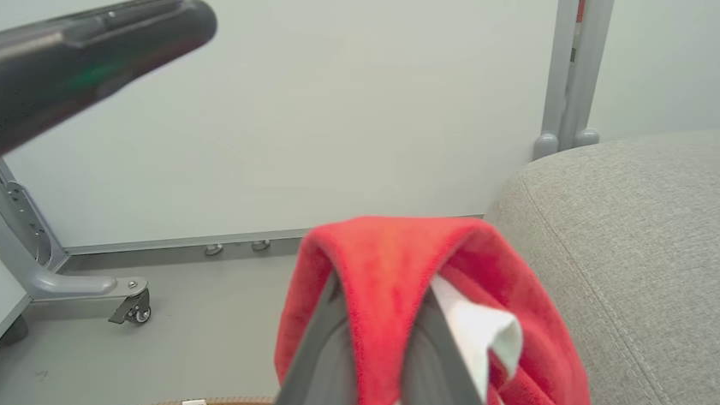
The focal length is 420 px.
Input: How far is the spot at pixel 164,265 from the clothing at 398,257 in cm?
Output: 91.6 cm
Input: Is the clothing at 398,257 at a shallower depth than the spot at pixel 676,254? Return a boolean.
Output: True
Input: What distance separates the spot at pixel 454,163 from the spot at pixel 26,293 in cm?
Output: 77.6 cm
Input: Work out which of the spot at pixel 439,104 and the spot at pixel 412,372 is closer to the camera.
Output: The spot at pixel 412,372
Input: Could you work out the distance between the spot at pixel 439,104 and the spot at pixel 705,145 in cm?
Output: 36.4 cm
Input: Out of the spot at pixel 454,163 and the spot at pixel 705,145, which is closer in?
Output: The spot at pixel 705,145
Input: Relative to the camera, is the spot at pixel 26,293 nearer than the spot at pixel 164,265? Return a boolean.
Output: True
